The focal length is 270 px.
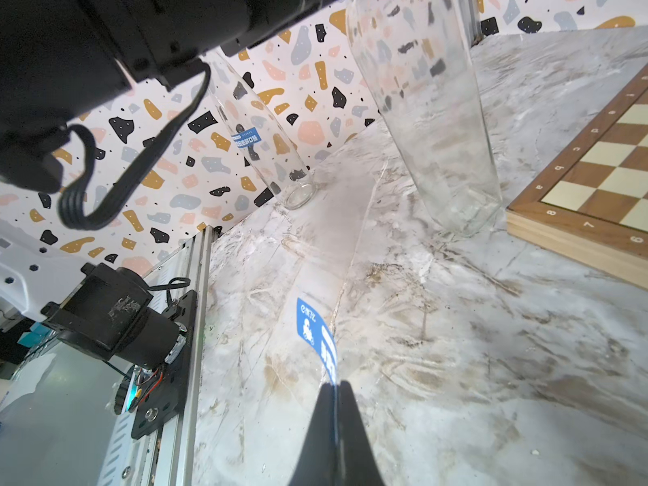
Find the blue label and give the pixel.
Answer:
(314,328)

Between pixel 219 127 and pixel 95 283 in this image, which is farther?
pixel 219 127

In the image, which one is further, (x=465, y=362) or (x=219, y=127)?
(x=219, y=127)

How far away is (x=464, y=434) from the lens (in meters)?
0.177

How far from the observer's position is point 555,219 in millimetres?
202

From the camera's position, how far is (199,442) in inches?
11.23

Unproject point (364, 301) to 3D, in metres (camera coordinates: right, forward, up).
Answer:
(0.043, 0.287, -0.058)

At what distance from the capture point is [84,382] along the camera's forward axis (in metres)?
0.479

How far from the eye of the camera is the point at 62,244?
597 millimetres

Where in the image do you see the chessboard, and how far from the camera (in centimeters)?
(647, 159), 19.3 centimeters

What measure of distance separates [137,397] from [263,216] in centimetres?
32.1

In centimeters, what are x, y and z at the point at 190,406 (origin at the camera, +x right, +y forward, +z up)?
(-15.3, 32.2, -17.6)

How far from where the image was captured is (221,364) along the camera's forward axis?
0.341 m

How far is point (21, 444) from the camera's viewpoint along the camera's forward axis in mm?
458

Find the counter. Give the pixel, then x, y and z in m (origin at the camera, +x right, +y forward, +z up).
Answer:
(499, 337), at (0.134, 0.200, -0.066)

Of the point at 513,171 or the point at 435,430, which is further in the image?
the point at 513,171

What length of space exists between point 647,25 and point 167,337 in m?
0.725

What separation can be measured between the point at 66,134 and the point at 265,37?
92 millimetres

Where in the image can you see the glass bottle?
(432, 126)

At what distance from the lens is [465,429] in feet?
0.584

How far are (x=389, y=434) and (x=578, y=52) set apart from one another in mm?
512
